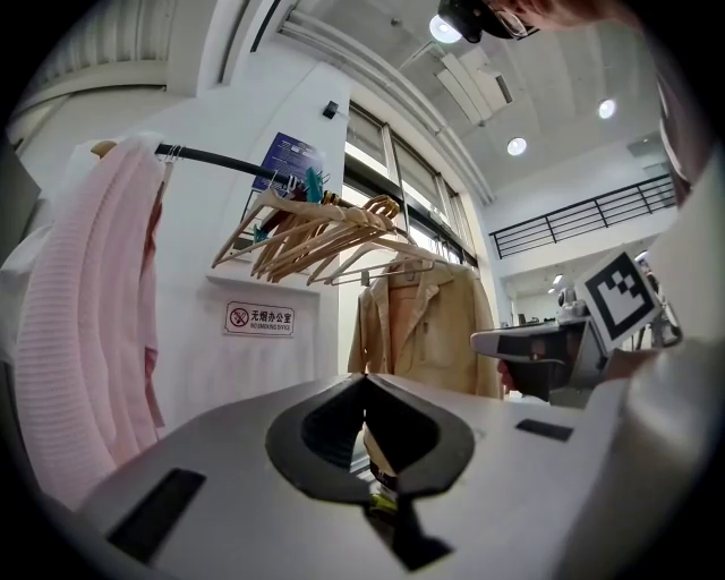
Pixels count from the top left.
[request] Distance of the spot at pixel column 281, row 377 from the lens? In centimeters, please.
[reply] 56.7
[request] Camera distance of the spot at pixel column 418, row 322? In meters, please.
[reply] 0.507
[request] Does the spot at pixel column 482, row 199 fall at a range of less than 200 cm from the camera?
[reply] nope
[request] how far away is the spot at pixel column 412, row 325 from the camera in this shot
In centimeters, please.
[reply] 48.3
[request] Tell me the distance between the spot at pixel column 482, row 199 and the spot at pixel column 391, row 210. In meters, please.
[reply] 5.077
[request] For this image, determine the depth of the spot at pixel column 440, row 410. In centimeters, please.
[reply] 6.0
